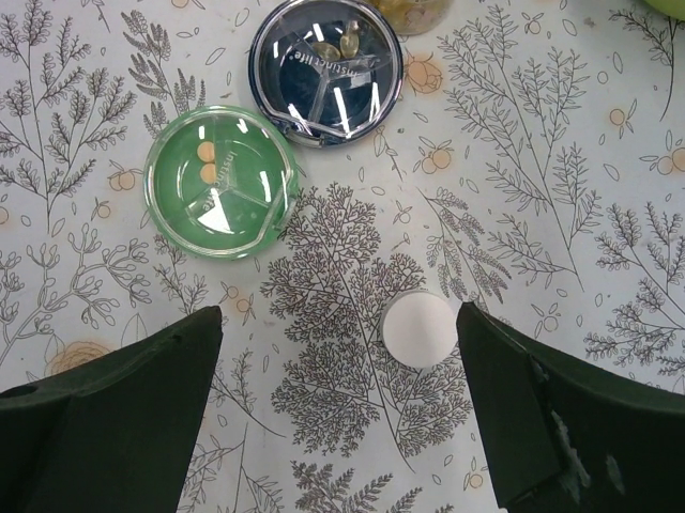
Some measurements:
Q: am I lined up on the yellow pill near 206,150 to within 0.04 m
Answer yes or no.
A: no
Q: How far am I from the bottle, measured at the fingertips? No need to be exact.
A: 0.15 m
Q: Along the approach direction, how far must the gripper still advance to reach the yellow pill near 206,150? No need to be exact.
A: 0.10 m
